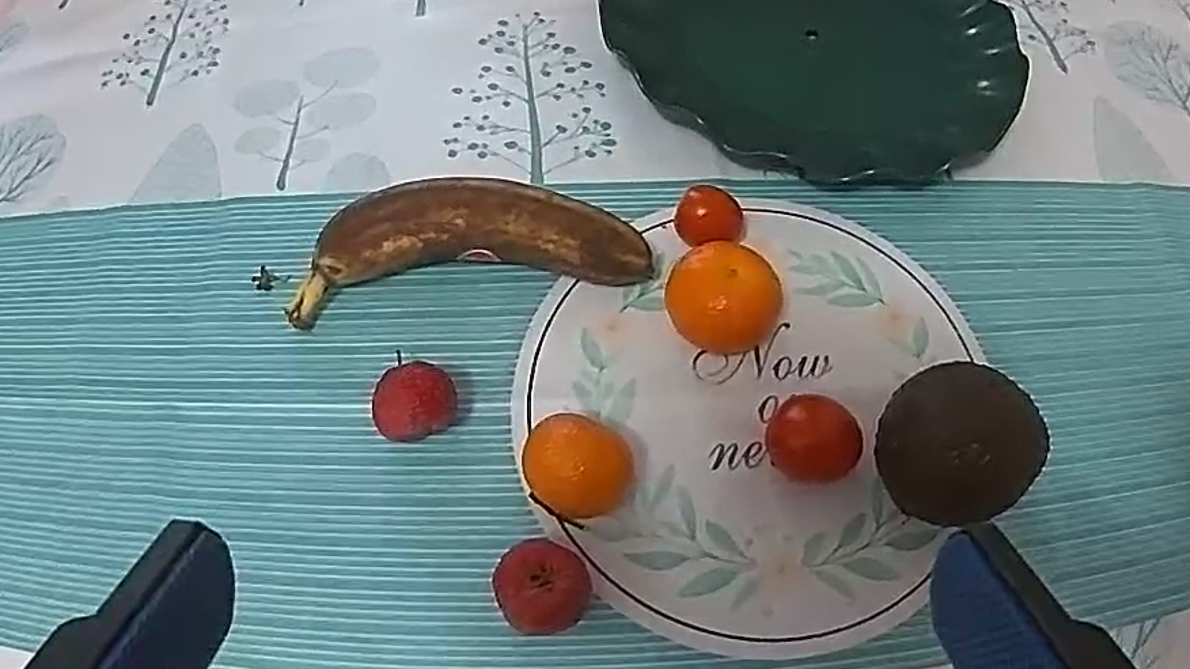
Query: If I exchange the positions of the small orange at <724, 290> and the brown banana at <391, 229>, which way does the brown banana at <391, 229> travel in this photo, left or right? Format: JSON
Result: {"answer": "right"}
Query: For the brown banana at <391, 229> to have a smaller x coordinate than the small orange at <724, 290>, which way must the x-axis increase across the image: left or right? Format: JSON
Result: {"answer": "right"}
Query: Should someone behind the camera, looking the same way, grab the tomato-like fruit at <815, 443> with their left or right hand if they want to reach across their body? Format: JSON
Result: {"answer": "left"}
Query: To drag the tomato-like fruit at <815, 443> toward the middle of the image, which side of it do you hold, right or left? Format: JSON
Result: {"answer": "left"}
